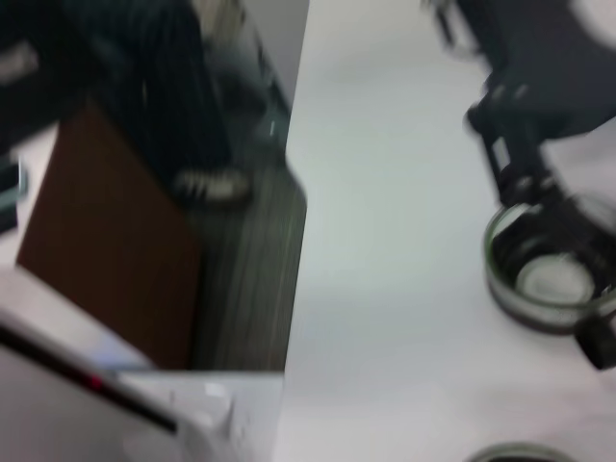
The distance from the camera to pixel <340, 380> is 336 millimeters.
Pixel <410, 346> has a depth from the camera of 336 millimeters.
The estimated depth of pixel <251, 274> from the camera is 1309 millimeters.
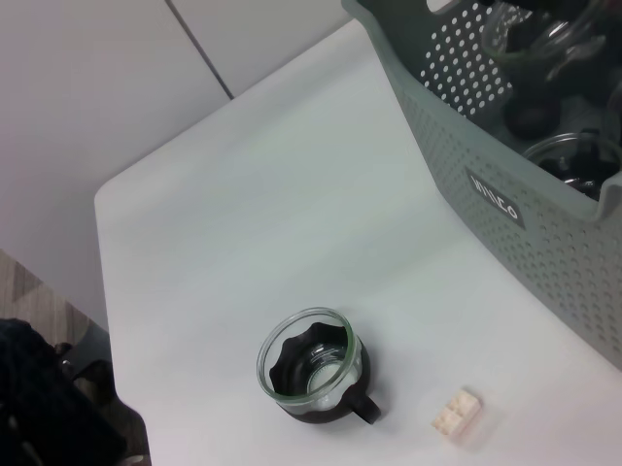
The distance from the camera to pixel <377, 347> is 443 millimeters.
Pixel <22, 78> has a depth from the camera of 716 millimeters.
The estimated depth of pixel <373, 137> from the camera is 619 millimeters.
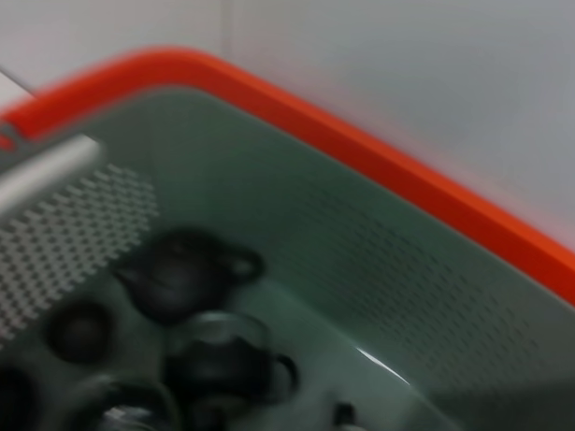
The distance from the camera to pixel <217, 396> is 346 millimeters.
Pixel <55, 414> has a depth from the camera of 393 millimeters.
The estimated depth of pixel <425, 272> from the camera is 342 millimeters.
